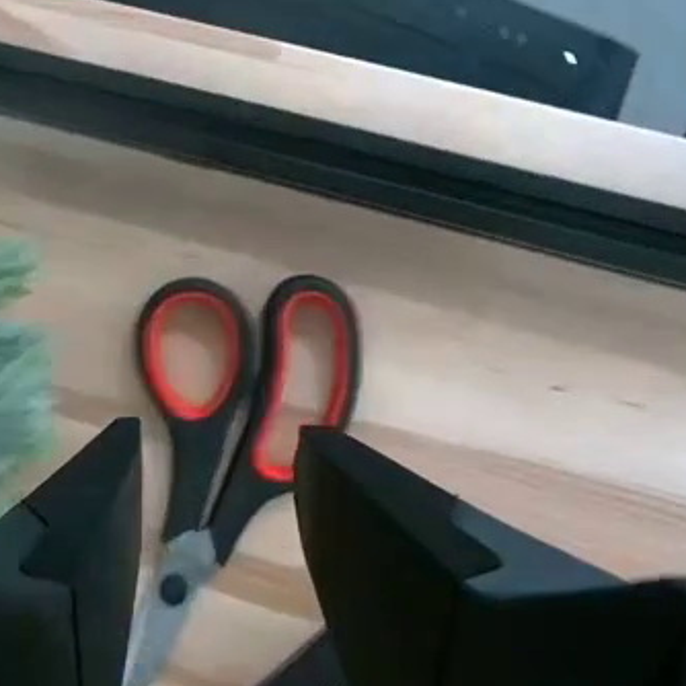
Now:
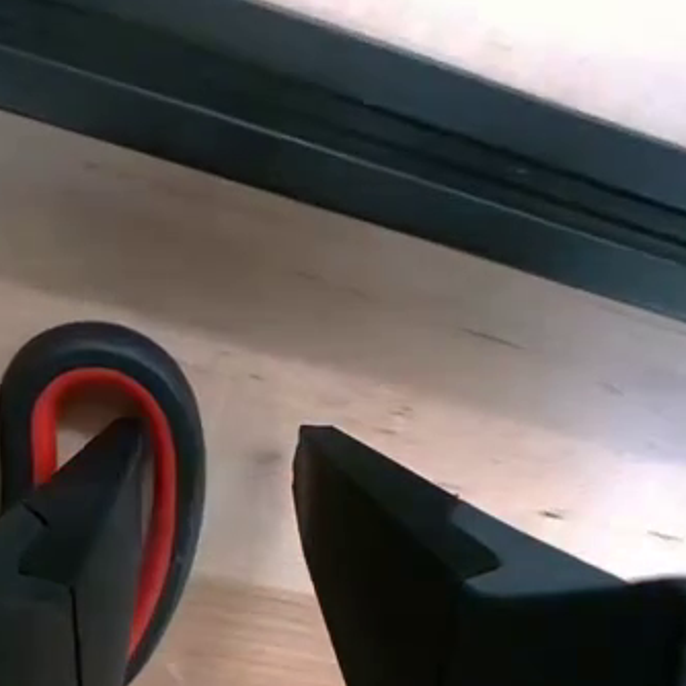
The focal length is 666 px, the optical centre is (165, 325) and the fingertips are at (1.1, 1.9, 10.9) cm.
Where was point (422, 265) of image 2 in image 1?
[500, 256]
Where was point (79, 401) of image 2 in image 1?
[304, 310]
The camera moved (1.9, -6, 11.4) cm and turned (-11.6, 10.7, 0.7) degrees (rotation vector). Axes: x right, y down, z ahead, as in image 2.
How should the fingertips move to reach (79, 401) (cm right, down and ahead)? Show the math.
Match in image 1: (304, 310)
Lens distortion: small
Without the rotation = (304, 310) rotated by (11.6, -10.7, -0.7) degrees = (178, 173)
Parallax in y = 173 - 401 = -228 px
Pixels from centre = 173 - 325 = -152 px
Depth = (focal length · move down - pixels from centre · move ahead) / parallax = (666 · (-6) - (-152) · 11.4) / (-228) = (-3996 - (-1732.8)) / (-228) = -2263.2 / (-228) = 9.9 cm
Right of the camera = (x - centre x) · depth / focal length = (79 - 165) · 9.9 / 666 = -1.3 cm
Down from the camera = (y - centre y) · depth / focal length = (401 - 325) · 9.9 / 666 = 1.1 cm
Offset = (right, down, depth) - fingertips = (-1.3, 1.1, 9.9) - (1.1, 1.9, 10.9) = (-2.4, -0.8, -1.0) cm
Is that point where the fingertips would close? maybe
